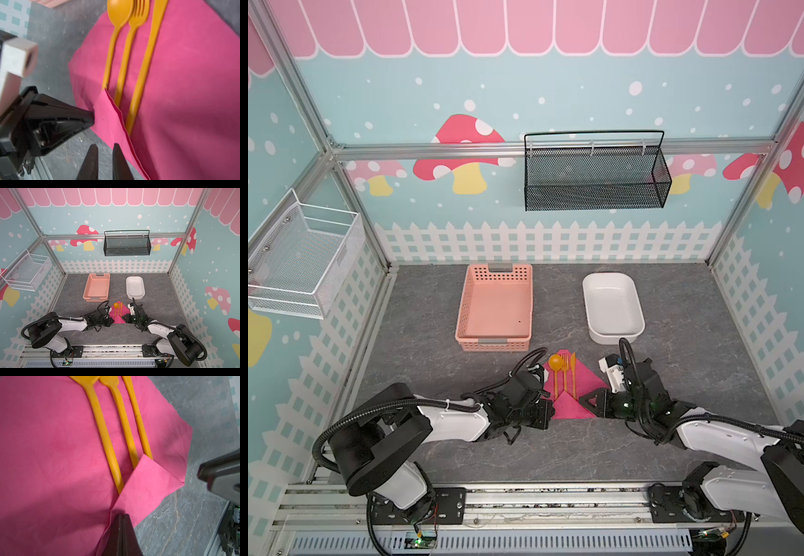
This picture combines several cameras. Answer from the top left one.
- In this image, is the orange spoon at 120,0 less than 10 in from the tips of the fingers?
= yes
